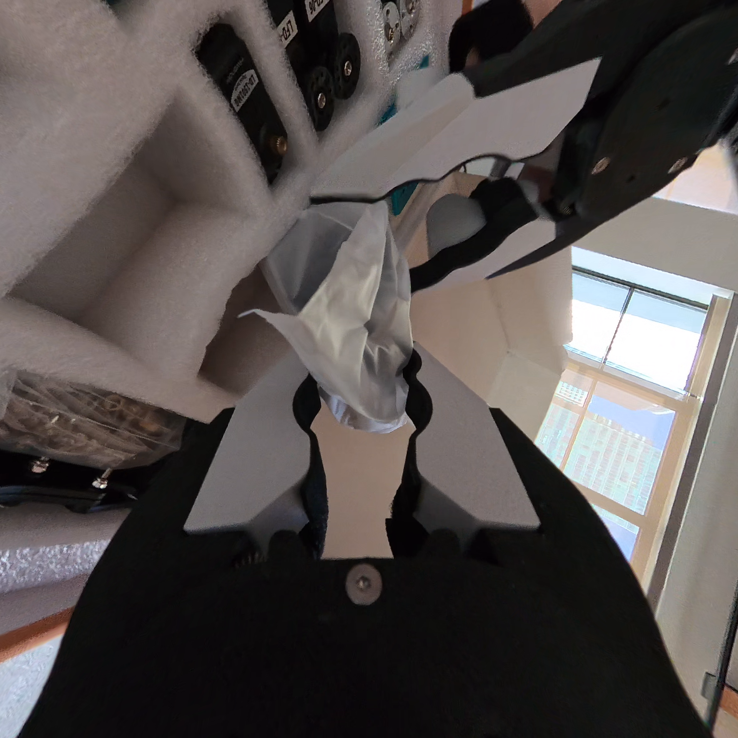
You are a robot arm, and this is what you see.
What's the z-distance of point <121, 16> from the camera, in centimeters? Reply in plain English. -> Seen from the camera, point <121, 16> lies at a depth of 7.2 centimeters.
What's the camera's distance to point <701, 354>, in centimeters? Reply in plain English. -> Measured from the camera, point <701, 354> is 304.8 centimeters away.
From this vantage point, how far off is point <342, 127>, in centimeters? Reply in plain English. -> Seen from the camera, point <342, 127> lies at a depth of 14.5 centimeters.
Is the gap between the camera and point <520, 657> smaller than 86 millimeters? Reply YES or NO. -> YES
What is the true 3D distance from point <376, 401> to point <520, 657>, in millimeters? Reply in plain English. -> Point <520, 657> lies at a distance from point <376, 401> of about 72 millimeters.
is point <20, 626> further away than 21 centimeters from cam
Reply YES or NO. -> NO
